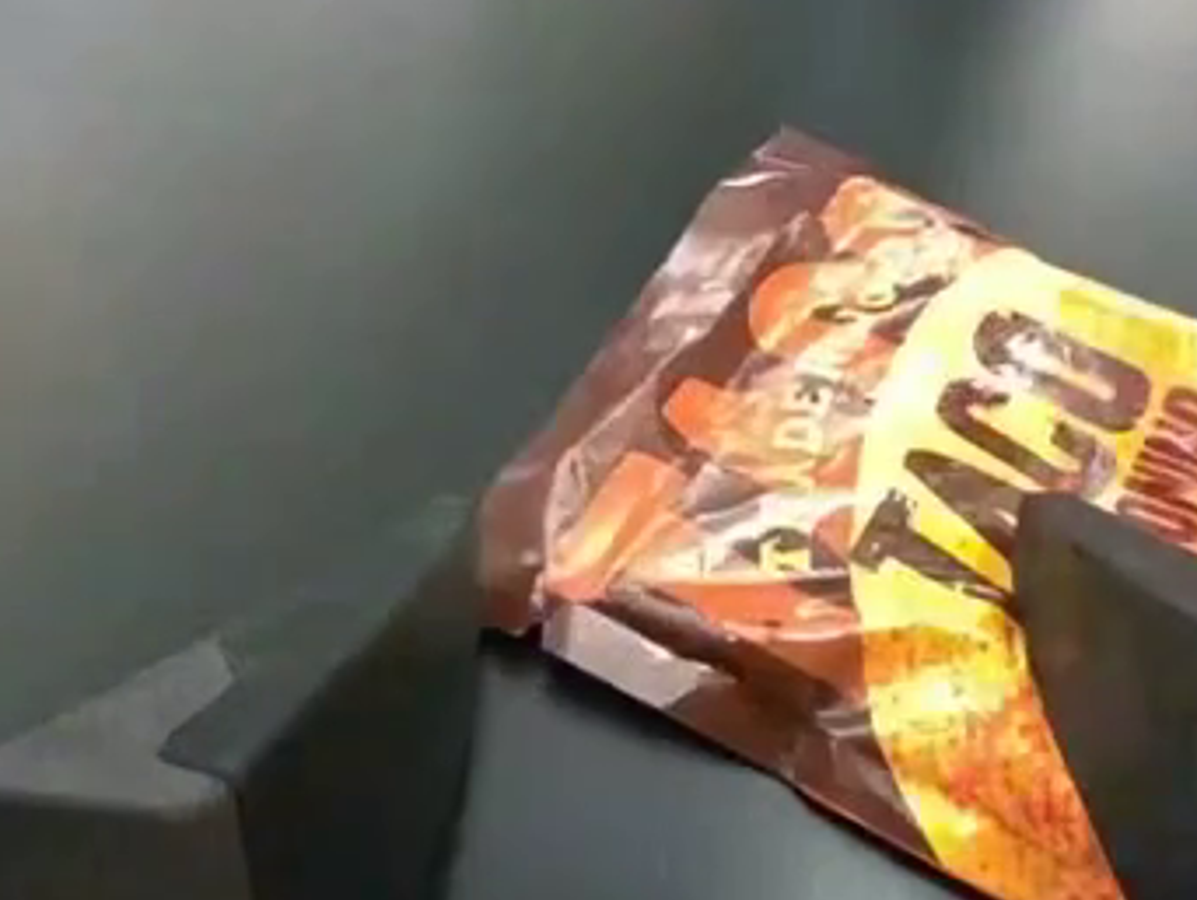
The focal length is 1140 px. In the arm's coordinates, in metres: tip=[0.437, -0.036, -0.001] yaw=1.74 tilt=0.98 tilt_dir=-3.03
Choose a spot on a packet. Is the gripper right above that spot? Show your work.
Packet: at (862, 372)
Where the gripper would land: (755, 541)
Gap right in the picture: about 0.011 m
Gap up in the picture: about 0.018 m
Picture right, in the arm's axes = (cos(yaw), sin(yaw)) = (cos(1.74), sin(1.74)) = (-0.168, 0.986)
Picture up, in the arm's axes = (-sin(yaw), cos(yaw)) = (-0.986, -0.168)
Move = gap right * picture right + gap up * picture up = 0.011 * (-0.168, 0.986) + 0.018 * (-0.986, -0.168) = (-0.020, 0.008) m
New position = tip + move = (0.437, -0.036) + (-0.020, 0.008) = (0.417, -0.028) m
Length of the move = sqrt((-0.020)^2 + 0.008^2) = 0.022 m
Lined up (within 0.02 m)? 0.022 >= 0.02, so no
